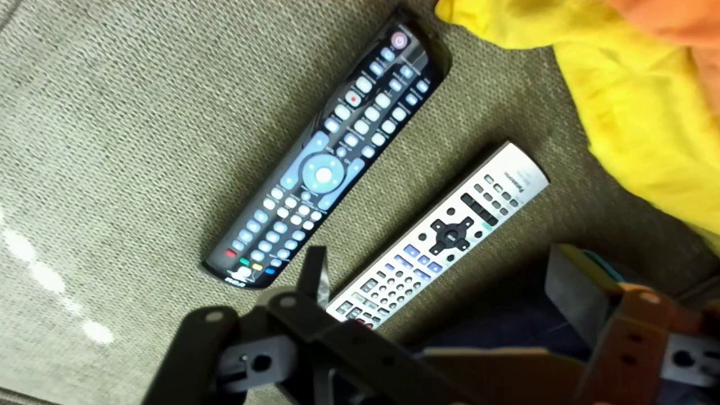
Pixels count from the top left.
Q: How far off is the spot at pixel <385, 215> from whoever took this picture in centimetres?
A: 30.1 cm.
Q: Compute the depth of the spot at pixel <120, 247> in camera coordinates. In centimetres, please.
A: 27.3 cm.
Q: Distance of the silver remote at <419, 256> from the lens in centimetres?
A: 30.7 cm.
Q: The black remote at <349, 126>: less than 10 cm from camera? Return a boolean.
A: False
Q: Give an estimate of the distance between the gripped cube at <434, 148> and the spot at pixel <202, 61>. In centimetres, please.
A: Can't see any gripped cube.
